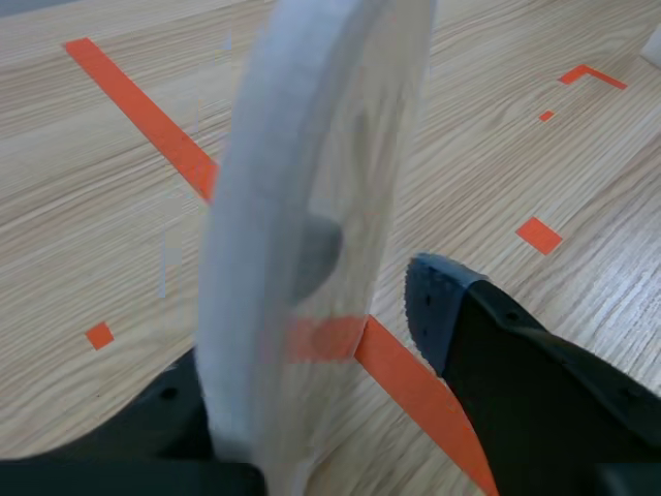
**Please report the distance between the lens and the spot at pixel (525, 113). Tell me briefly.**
11.3 inches, roughly.

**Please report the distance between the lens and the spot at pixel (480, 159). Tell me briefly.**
9.9 inches, roughly.

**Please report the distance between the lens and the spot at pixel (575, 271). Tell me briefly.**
8.0 inches, roughly.

